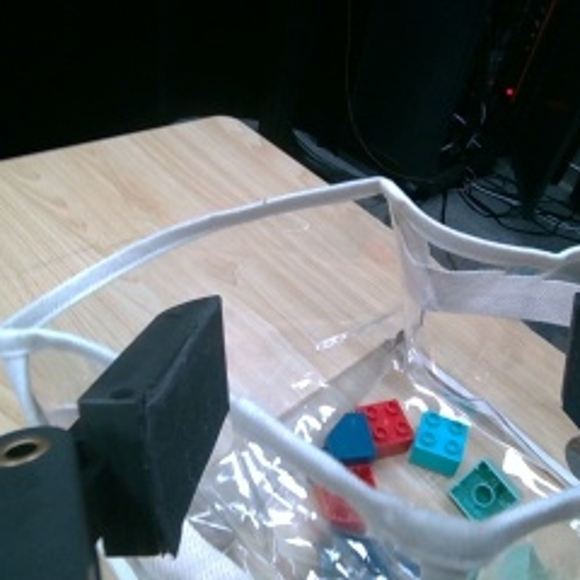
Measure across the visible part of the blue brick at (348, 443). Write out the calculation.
Actual size ≈ 2.9 cm
Edges: (341, 418), (354, 462)
Size in the image = sqrt((354 - 341)^2 + (462 - 418)^2) = 46 px
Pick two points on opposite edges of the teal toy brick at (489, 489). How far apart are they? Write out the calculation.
Actual size ≈ 3.2 cm
Edges: (465, 511), (503, 478)
Size in the image = sqrt((503 - 465)^2 + (511 - 478)^2) = 50 px
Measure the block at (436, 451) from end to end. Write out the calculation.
Actual size ≈ 3.4 cm
Edges: (430, 470), (448, 420)
Size in the image = sqrt((448 - 430)^2 + (470 - 420)^2) = 53 px
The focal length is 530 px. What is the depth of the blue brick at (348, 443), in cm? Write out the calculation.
Depth = focal length * actual size / size in the image = 530 * 2.9 / 46 = 33.4 cm
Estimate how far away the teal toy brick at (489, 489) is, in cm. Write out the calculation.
Depth = focal length * actual size / size in the image = 530 * 3.2 / 50 = 33.9 cm
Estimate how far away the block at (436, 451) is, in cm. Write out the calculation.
Depth = focal length * actual size / size in the image = 530 * 3.4 / 53 = 34.0 cm
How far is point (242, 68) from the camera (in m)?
1.613
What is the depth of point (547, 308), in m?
0.282
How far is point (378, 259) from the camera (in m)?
0.502
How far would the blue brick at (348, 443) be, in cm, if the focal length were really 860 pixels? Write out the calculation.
Depth = focal length * actual size / size in the image = 860 * 2.9 / 46 = 54.2 cm
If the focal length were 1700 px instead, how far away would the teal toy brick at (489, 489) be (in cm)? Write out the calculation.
Depth = focal length * actual size / size in the image = 1700 * 3.2 / 50 = 108.8 cm
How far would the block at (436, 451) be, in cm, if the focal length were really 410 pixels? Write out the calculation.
Depth = focal length * actual size / size in the image = 410 * 3.4 / 53 = 26.3 cm
